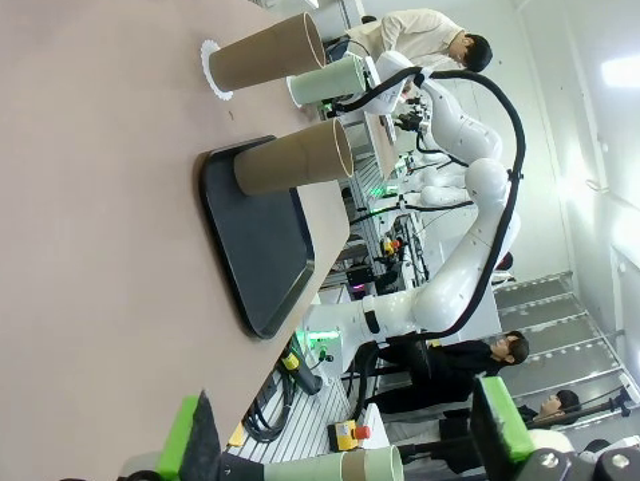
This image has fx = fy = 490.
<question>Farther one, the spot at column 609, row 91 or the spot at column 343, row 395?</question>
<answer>spot at column 609, row 91</answer>
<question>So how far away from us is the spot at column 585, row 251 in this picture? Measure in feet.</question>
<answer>16.1</answer>
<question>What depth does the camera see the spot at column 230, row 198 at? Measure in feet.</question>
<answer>2.1</answer>
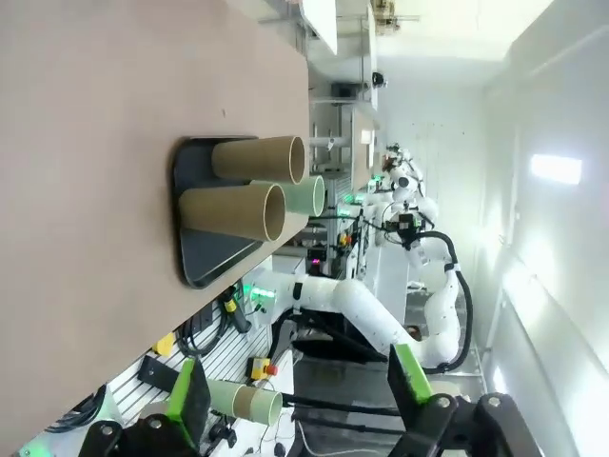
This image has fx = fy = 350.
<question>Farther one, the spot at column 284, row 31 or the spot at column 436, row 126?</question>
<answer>spot at column 436, row 126</answer>
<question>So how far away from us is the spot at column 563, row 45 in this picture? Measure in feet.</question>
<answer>7.2</answer>
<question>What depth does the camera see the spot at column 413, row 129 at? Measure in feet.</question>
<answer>17.4</answer>
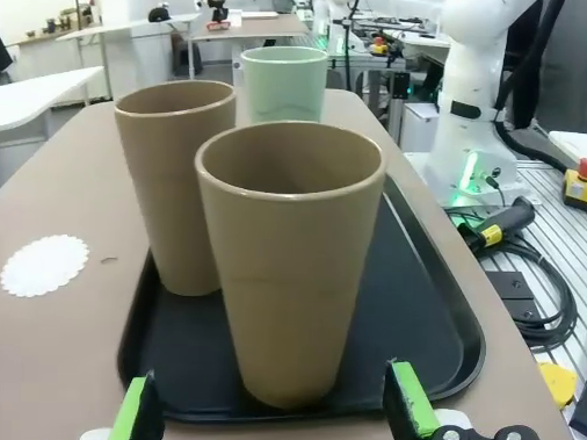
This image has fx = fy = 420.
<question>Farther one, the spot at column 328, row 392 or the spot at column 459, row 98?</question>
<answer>spot at column 459, row 98</answer>
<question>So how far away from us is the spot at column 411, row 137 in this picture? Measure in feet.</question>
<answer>6.9</answer>
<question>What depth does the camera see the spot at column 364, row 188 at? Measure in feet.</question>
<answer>0.5</answer>
